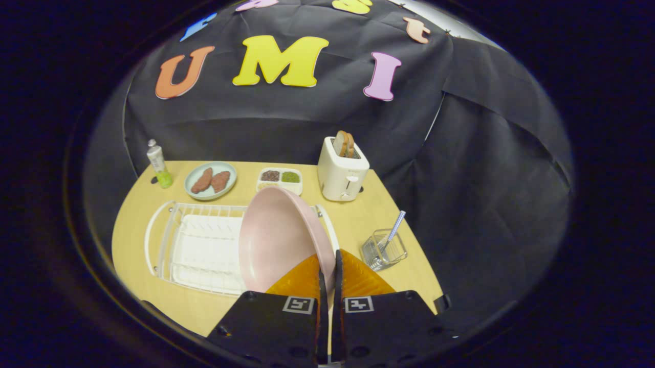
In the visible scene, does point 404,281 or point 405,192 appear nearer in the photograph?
point 404,281

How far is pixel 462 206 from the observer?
2.088 feet

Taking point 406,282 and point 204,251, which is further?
point 406,282

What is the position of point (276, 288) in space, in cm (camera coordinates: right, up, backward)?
(-3.5, -7.2, -7.9)

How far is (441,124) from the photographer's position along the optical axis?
28.50 inches

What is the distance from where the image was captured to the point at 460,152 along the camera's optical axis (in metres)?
0.640

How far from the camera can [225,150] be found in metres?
0.631

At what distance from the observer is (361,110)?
0.675 metres

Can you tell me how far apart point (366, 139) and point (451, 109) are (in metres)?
0.565

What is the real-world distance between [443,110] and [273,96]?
90.5 centimetres

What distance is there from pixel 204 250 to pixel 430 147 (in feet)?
3.814

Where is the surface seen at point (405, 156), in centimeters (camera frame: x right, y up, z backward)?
(44.2, 22.1, -91.9)

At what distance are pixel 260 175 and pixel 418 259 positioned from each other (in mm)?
654

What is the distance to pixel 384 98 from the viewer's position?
2.117 ft

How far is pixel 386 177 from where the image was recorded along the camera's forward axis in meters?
1.005

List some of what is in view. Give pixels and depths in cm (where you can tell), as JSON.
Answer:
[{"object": "spoon", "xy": [394, 229], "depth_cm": 33.9}, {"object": "pale plate", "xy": [211, 180], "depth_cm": 49.8}, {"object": "white toaster", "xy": [342, 171], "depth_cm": 48.8}, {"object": "small wire basket", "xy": [383, 249]}, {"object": "white dish rack", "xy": [204, 245], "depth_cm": 30.5}, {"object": "tube", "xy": [158, 164]}]

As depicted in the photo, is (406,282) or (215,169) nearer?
(406,282)

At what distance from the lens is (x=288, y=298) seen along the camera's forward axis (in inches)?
2.50
